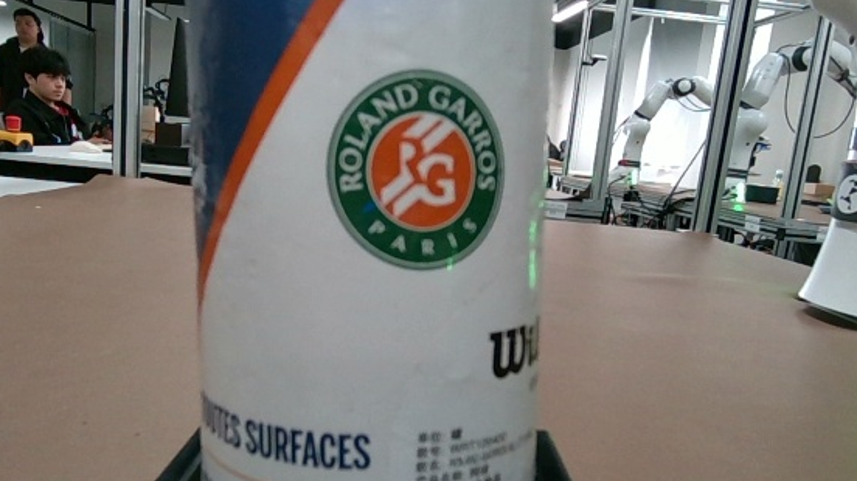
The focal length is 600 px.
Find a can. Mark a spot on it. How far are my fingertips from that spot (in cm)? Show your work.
Where the fingertips would meet: at (373, 473), depth ≈ 16.4 cm
Can: at (370, 5), depth ≈ 9.6 cm
Forward = object depth - fingertip depth = 9.6 - 16.4 = -6.8 cm
Right of the fingertips ≈ 0.4 cm
Down from the fingertips ≈ -10.1 cm
Distance = √(forward² + right² + down²) = √((-6.8)² + 0.4² + (-10.1)²) = 12.2 cm
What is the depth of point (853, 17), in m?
0.567
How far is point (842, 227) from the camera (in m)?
0.580
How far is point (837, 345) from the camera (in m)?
0.485
